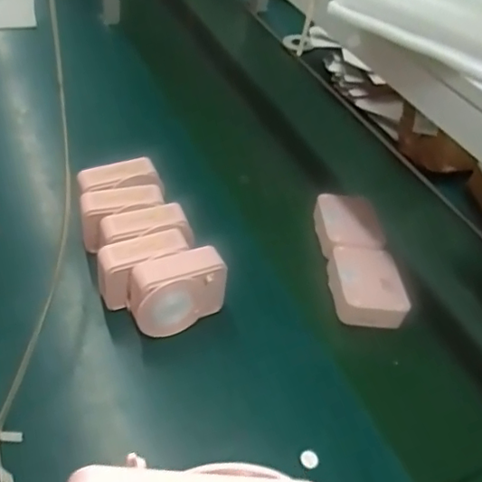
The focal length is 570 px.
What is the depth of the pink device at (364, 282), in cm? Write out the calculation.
Endpoints: (329, 288), (405, 288)
Actual span ~ 11.8 cm
Span in pixels = 405 - 329 = 76 px
Depth = focal length * actual span / span in pixels = 570 * 11.8 / 76 = 88.5 cm
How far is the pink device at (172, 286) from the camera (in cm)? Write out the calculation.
Endpoints: (128, 291), (225, 291)
Actual span ~ 13.5 cm
Span in pixels = 225 - 128 = 97 px
Depth = focal length * actual span / span in pixels = 570 * 13.5 / 97 = 79.3 cm
